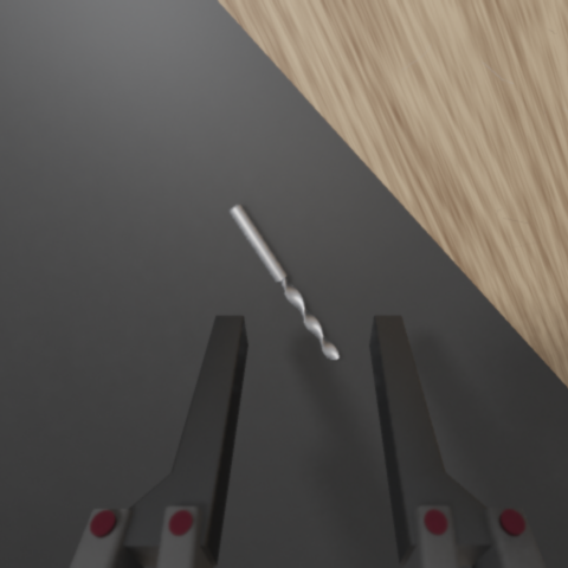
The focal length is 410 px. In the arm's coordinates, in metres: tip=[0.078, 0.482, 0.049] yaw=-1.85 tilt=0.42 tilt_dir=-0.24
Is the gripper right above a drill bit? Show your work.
Drill bit: pixel (281, 276)
Spot straight below the gripper: (310, 286)
Offset right in the picture ≈ -0.012 m
Offset up in the picture ≈ 0.007 m
Picture right, in the arm's axes = (cos(yaw), sin(yaw)) = (cos(-1.85), sin(-1.85)) = (-0.276, -0.961)
Picture up, in the arm's axes = (-sin(yaw), cos(yaw)) = (0.961, -0.276)
Move = offset right × picture right + offset up × picture up = -0.012 × (-0.276, -0.961) + 0.007 × (0.961, -0.276) = (0.010, 0.010) m
New position = tip + move = (0.078, 0.482) + (0.010, 0.010) = (0.088, 0.492) m
Length of the move = √(0.010² + 0.010²) = 0.014 m
Lined up (within 0.02 m)? 0.014 < 0.02, so yes
